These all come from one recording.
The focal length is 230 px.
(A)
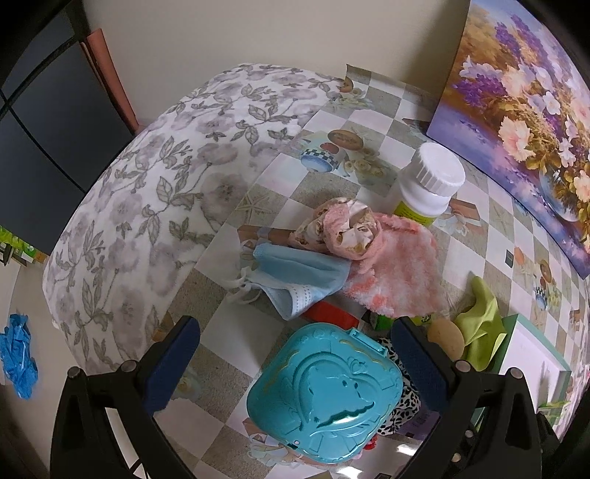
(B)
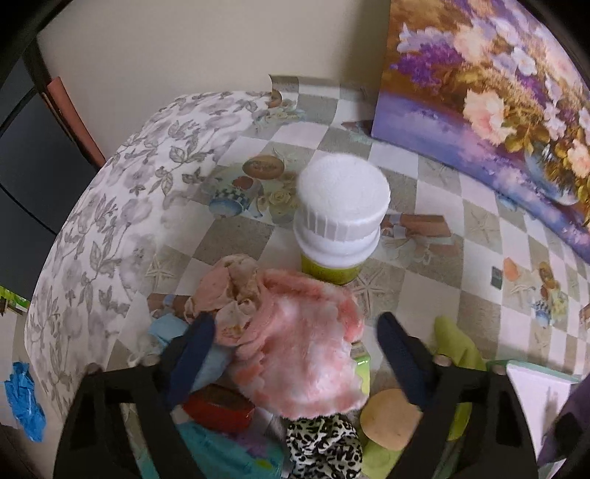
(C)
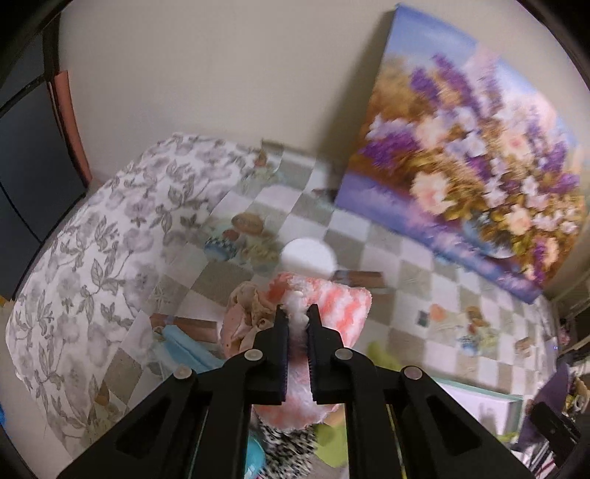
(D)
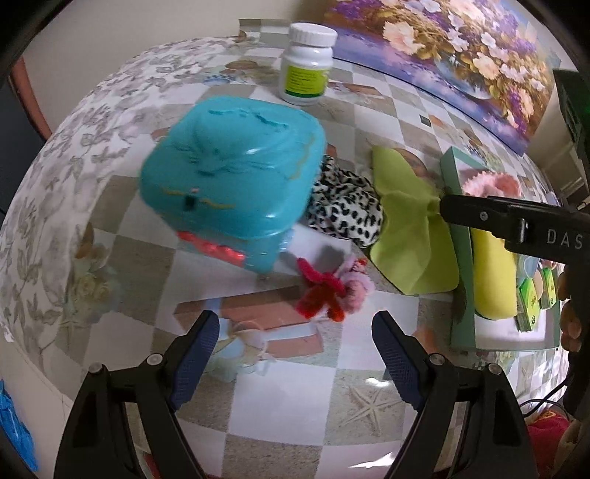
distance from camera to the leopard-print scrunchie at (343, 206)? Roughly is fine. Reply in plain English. The leopard-print scrunchie at (343, 206) is at a depth of 5 inches.
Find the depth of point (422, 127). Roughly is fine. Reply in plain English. The camera's distance to point (422, 127) comes out to 10 inches.
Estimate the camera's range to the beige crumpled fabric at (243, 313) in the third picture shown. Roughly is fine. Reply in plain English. The beige crumpled fabric at (243, 313) in the third picture shown sits 5 inches from the camera.
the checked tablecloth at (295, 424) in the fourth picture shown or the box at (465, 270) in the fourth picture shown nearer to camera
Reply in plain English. Of the checked tablecloth at (295, 424) in the fourth picture shown and the box at (465, 270) in the fourth picture shown, nearest the camera position is the checked tablecloth.
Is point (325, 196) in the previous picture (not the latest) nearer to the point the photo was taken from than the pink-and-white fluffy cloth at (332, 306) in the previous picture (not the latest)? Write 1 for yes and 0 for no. 0
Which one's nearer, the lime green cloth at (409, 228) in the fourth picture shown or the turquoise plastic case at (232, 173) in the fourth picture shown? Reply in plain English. When the lime green cloth at (409, 228) in the fourth picture shown and the turquoise plastic case at (232, 173) in the fourth picture shown are compared by distance to the camera, the closer is the turquoise plastic case.
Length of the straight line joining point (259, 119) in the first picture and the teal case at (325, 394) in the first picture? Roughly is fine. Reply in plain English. Point (259, 119) in the first picture and the teal case at (325, 394) in the first picture sit about 15 inches from each other.
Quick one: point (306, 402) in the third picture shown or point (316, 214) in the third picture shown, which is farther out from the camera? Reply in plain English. Looking at point (316, 214) in the third picture shown and point (306, 402) in the third picture shown, the one further back is point (316, 214) in the third picture shown.
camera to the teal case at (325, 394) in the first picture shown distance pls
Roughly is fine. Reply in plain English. The range from the camera to the teal case at (325, 394) in the first picture shown is 4 inches.
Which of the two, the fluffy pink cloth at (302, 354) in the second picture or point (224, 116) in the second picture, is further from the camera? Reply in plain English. Ranking the fluffy pink cloth at (302, 354) in the second picture and point (224, 116) in the second picture by depth, the farther comes out as point (224, 116) in the second picture.
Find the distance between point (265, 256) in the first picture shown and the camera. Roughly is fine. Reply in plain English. The camera's distance to point (265, 256) in the first picture shown comes out to 8 inches.
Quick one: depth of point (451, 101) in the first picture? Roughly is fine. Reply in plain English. The depth of point (451, 101) in the first picture is 9 inches.
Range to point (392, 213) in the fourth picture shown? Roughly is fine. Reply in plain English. The camera sees point (392, 213) in the fourth picture shown at a depth of 6 inches.
